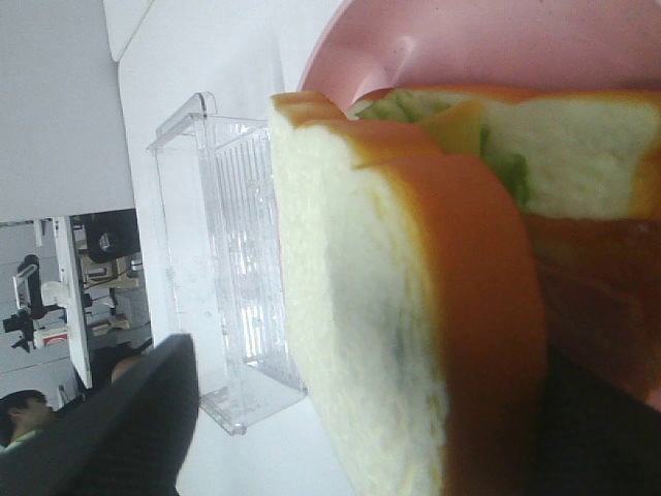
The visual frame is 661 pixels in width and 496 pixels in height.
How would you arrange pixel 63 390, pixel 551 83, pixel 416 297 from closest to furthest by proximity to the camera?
pixel 416 297 < pixel 551 83 < pixel 63 390

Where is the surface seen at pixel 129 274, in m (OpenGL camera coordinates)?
(-1.359, -0.305, -3.512)

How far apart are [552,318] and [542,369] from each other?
4.0 cm

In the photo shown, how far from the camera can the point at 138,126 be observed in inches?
24.76

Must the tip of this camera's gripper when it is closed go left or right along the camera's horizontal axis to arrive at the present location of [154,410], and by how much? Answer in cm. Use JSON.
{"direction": "left", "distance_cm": 3.2}

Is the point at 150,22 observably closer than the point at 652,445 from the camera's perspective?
No

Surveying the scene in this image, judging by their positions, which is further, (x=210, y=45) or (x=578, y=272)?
(x=210, y=45)

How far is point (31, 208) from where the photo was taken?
2.138 ft

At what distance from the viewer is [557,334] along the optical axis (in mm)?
128

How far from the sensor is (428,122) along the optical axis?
0.509 feet

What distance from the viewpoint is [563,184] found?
0.13m

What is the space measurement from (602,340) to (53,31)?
74.7 centimetres

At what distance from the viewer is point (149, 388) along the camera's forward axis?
9.2cm

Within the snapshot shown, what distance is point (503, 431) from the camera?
9.2cm

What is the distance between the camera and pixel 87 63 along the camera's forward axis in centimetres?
68.9

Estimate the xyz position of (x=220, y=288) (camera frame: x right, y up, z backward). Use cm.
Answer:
(-6.3, -3.4, -29.8)

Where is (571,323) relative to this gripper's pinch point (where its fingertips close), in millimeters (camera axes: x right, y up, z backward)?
(57, 9, -3)

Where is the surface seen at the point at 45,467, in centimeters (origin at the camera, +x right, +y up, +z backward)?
(-3.7, -3.1, -6.8)

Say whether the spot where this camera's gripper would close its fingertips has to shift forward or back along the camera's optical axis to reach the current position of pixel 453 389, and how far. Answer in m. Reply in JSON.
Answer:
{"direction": "back", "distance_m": 0.033}

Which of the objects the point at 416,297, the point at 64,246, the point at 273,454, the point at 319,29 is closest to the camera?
the point at 416,297

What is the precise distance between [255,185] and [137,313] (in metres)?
3.51

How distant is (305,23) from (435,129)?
5.81 inches

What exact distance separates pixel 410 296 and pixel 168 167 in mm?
350

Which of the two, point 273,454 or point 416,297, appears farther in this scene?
point 273,454

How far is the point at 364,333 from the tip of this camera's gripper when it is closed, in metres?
0.01

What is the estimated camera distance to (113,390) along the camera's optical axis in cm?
9.1

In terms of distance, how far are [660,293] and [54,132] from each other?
2.335ft
